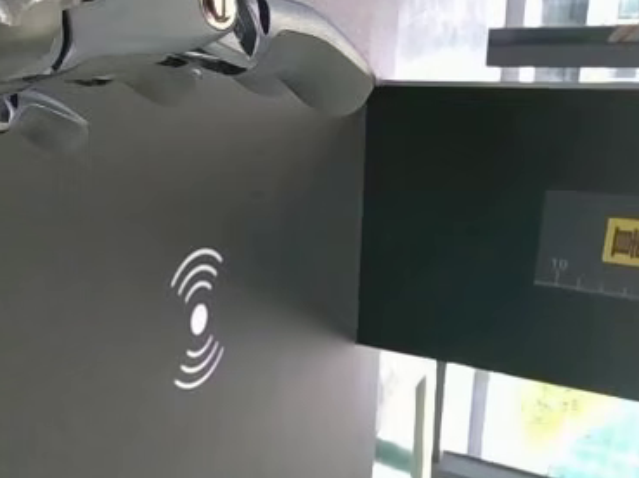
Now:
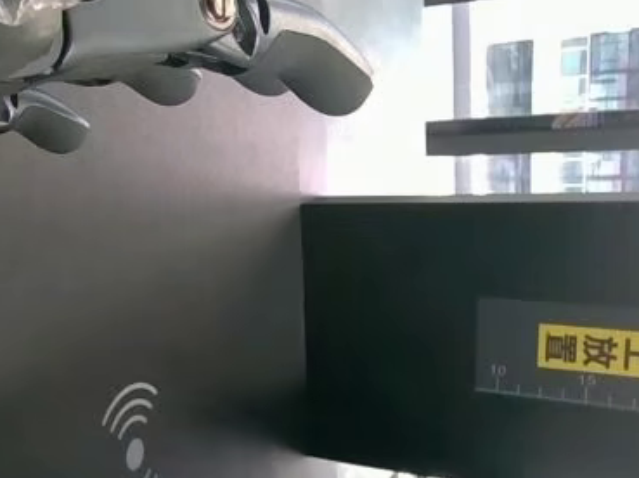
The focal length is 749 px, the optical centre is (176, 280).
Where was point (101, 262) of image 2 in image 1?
[181, 123]
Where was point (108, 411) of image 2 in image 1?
[175, 275]
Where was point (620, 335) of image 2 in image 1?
out of view
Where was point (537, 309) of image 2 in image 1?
[608, 202]
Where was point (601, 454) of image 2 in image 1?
out of view
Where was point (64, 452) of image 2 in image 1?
[140, 310]
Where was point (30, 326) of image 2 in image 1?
[114, 180]
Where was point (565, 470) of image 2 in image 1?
[618, 366]
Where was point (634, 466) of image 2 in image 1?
out of view
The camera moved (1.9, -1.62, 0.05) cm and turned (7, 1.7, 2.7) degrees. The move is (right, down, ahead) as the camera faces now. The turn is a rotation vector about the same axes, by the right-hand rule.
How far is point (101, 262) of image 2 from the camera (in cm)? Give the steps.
Match in image 1: (181, 123)
Lens distortion: small
With the camera's turn undone = (181, 123) rotated by (-7, -1.7, -2.7) degrees = (154, 217)
Shift in x = 154 - 101 = 53 px
Pixels from centre = 154 - 176 = -22 px
Depth = (focal length × move right - pixels from centre × move ahead) / shift = (749 × 1.9 - (-22) × 0.05) / 53 = (1423.1 - (-1.1)) / 53 = 1424.2 / 53 = 26.9 cm
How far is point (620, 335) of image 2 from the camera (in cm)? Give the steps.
Match in image 1: out of view, so can't triangulate
Depth ≈ 33.7 cm
